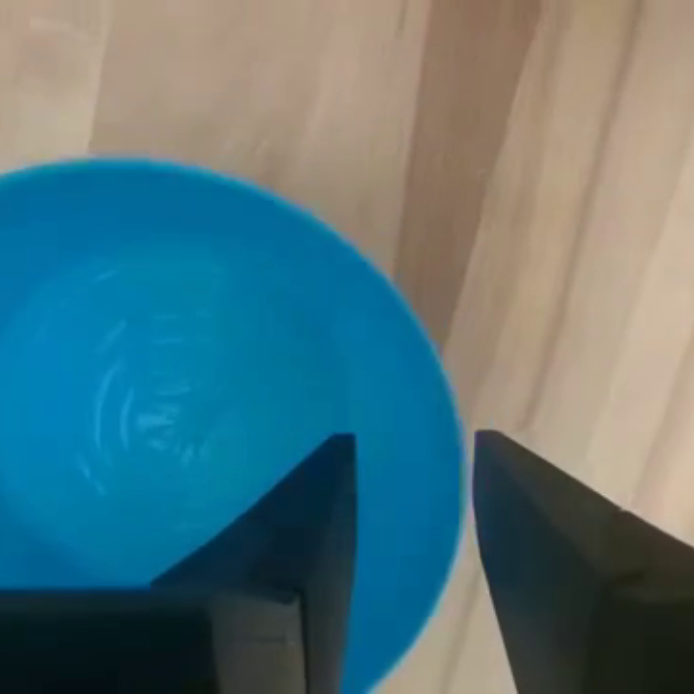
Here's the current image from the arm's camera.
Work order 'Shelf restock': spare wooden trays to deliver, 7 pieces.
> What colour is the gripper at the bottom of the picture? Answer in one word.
Black
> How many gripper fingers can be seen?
There are two gripper fingers.
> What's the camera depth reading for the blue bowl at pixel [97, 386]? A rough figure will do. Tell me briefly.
Measured from the camera, the blue bowl at pixel [97, 386] is 147 mm away.
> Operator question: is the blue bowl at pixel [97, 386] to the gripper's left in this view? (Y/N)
Y
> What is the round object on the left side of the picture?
It is a bowl.
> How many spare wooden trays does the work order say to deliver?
The work order says to deliver 7 pieces.
